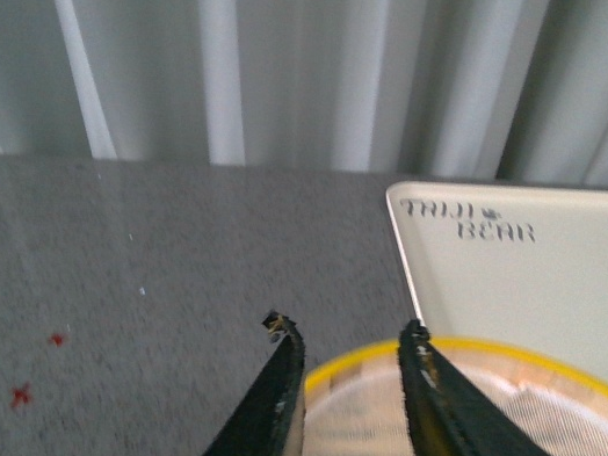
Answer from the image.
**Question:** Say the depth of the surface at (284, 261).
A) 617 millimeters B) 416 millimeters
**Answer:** B)

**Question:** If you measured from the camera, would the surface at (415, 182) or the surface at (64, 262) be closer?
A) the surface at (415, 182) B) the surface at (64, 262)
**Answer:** B)

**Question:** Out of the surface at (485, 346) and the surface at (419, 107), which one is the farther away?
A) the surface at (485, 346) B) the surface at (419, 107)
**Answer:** B)

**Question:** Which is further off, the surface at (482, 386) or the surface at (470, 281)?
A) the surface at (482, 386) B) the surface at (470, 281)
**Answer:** B)

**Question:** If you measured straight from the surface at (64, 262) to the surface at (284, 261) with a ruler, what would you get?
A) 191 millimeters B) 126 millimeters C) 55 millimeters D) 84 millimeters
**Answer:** A)

